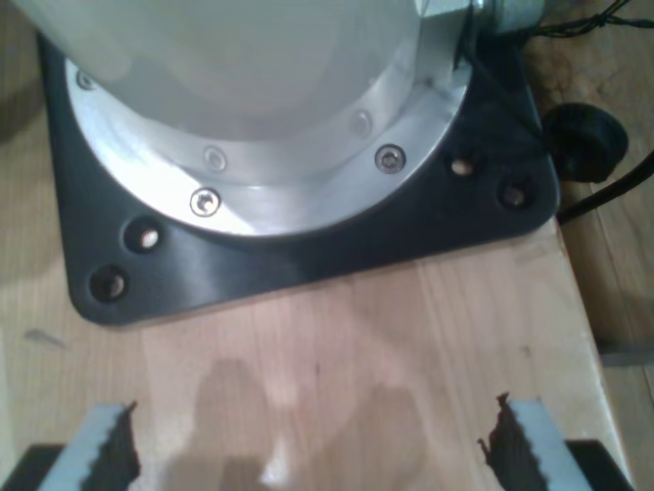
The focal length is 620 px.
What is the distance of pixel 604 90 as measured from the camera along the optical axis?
0.94 metres

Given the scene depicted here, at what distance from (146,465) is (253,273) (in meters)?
0.06

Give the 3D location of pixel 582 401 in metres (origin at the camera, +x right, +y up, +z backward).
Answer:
(0.071, -0.042, -0.175)

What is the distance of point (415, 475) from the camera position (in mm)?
175

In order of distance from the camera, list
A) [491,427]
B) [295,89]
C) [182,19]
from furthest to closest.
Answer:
1. [491,427]
2. [295,89]
3. [182,19]

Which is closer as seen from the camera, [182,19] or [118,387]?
[182,19]

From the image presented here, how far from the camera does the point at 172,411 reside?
18.3 cm

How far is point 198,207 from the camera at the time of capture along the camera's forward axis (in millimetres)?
179

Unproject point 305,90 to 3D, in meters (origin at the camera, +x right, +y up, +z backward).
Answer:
(-0.005, 0.034, -0.133)

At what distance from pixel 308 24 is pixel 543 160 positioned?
0.10 meters

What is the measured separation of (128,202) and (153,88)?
0.07 meters

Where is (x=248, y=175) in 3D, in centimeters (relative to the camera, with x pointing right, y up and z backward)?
(-2.2, 2.1, -17.3)

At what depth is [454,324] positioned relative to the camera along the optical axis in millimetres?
182

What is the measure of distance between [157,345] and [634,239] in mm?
796

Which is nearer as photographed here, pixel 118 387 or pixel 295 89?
pixel 295 89

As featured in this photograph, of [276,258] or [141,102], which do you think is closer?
[141,102]

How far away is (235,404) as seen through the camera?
182 millimetres

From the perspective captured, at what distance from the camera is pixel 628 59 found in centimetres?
95.1

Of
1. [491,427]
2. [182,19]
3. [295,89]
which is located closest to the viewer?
[182,19]

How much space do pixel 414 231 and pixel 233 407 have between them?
7.4cm

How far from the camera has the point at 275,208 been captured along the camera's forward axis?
17.6cm

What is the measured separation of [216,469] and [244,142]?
0.09 meters

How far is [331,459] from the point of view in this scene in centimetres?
17.7
